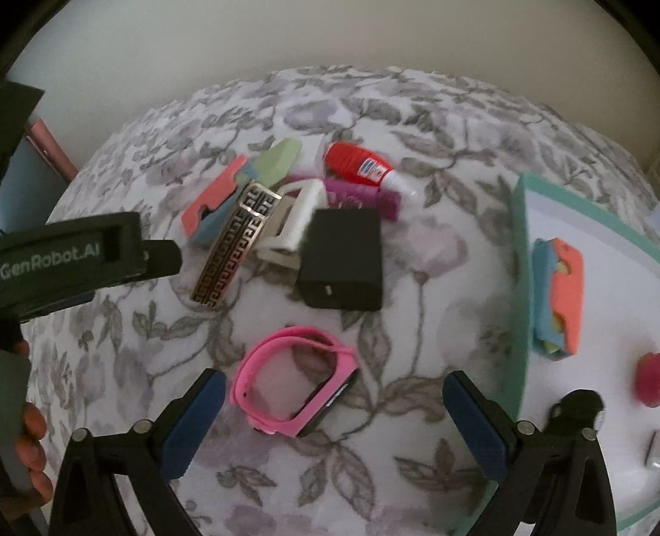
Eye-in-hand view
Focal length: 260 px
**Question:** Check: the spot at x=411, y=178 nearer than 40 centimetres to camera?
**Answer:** Yes.

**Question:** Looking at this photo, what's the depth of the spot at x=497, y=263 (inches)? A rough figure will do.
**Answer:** Around 6 inches.

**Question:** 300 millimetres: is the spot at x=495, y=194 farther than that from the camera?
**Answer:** No.

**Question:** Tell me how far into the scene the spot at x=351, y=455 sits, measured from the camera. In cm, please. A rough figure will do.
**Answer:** Around 11 centimetres.

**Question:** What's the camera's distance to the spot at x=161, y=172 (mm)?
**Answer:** Around 250 millimetres.

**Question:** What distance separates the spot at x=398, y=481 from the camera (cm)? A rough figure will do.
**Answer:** Around 9 centimetres.

